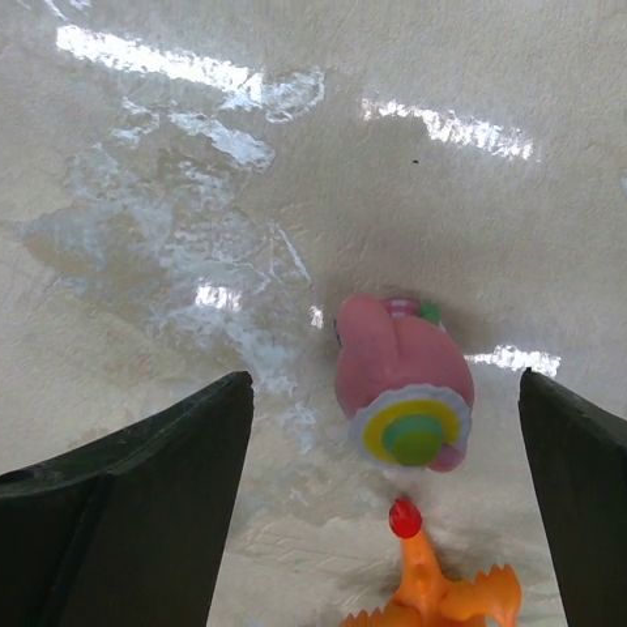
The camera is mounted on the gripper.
| the pink bear toy at x=402, y=375 aperture needed | 1.5 inches |
| depth to the orange creature at x=426, y=600 | 7.8 inches |
| the pink bear toy at x=402, y=375 range from camera | 5.2 inches |
